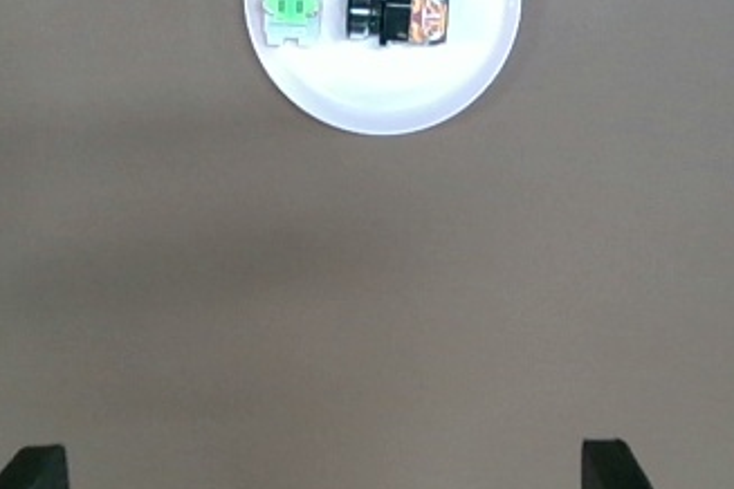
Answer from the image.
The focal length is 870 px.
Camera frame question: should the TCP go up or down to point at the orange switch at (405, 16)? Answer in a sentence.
I'd say up.

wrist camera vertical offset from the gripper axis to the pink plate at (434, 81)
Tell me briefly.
5 cm up in the wrist view.

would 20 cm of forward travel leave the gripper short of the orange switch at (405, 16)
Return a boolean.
true

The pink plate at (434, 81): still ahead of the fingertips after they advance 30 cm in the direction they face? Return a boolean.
true

